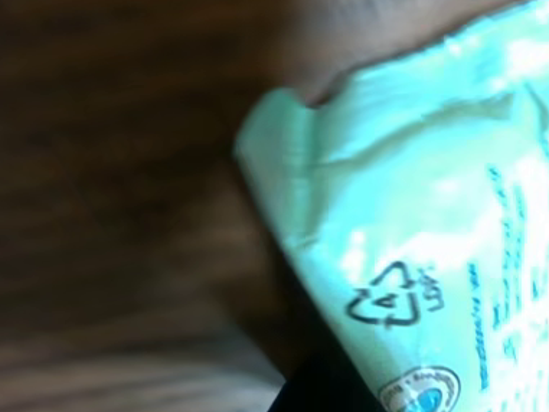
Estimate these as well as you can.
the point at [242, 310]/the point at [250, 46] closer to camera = The point at [250, 46].
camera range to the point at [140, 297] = 0.081 m.
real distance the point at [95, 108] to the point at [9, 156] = 0.014 m.
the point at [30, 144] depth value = 0.067 m.
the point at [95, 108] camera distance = 0.066 m.
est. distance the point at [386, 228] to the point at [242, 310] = 0.029 m.
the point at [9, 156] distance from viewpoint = 0.068 m.
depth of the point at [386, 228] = 0.077 m.
